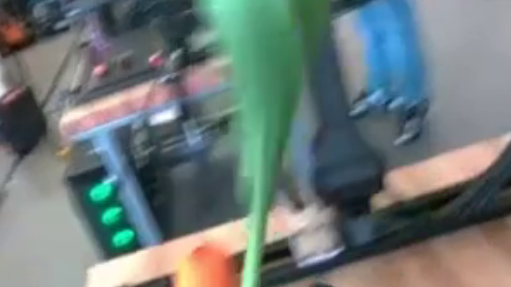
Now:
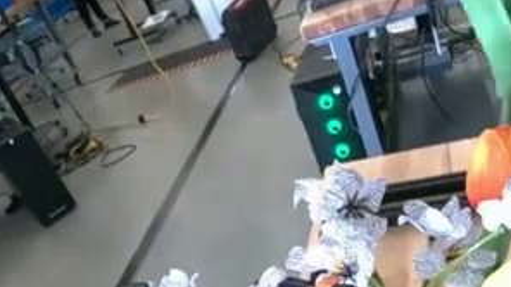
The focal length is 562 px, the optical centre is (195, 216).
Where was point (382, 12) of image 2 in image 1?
[136, 108]
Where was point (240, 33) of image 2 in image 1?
[11, 128]
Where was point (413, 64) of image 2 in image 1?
[179, 151]
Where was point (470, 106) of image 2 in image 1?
[231, 186]
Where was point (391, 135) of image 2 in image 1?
[166, 220]
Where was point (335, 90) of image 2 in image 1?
[105, 182]
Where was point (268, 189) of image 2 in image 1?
[54, 284]
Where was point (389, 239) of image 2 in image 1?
out of view
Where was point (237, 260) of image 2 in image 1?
out of view
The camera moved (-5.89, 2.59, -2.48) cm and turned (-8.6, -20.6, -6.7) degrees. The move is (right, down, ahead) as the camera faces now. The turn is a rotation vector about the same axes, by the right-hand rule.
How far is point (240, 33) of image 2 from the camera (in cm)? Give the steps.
In image 1: (11, 128)
Lens distortion: small
With the camera's turn undone = (11, 128) rotated by (8.6, 20.6, 6.7) degrees = (233, 35)
Shift in x = 233 − 240 = -7 px, too small to triangulate
Depth by eye ≈ 430.7 cm
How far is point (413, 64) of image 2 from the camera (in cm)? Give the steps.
In image 1: (179, 151)
Lens distortion: small
With the camera's turn undone = (179, 151) rotated by (8.6, 20.6, 6.7) degrees = (405, 67)
Shift in x = 405 − 413 = -8 px, too small to triangulate
Depth by eye ≈ 256.7 cm
